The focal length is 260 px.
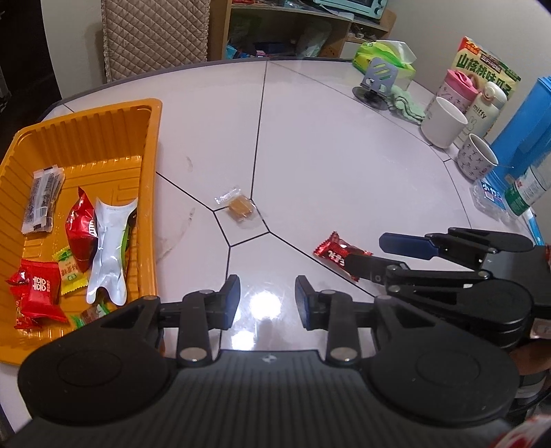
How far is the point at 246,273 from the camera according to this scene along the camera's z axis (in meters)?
0.241

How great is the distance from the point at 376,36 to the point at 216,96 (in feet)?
4.044

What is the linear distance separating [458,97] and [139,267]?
0.656 meters

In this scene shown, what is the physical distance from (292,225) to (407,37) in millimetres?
1334

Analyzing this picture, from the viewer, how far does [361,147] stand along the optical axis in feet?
1.248

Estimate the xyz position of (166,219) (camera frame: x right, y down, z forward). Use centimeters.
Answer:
(-10.7, 0.1, 25.5)

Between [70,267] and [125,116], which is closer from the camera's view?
[70,267]

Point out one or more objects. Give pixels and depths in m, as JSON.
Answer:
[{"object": "orange tray", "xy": [151, 145], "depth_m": 0.218}, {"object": "white table", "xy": [344, 145], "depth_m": 0.374}]

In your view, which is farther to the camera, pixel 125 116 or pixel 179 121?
pixel 179 121

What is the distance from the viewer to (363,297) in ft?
0.808

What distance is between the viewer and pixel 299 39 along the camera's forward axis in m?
1.144

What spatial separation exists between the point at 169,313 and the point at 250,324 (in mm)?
141

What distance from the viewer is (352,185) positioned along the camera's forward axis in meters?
0.330

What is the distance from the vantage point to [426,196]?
35.2 centimetres

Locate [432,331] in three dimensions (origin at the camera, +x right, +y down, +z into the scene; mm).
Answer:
(50, 35, 61)

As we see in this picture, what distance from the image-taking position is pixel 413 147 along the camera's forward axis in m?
0.419

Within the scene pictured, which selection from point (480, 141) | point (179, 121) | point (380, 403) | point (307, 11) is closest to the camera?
point (380, 403)

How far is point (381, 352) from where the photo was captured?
5.7cm
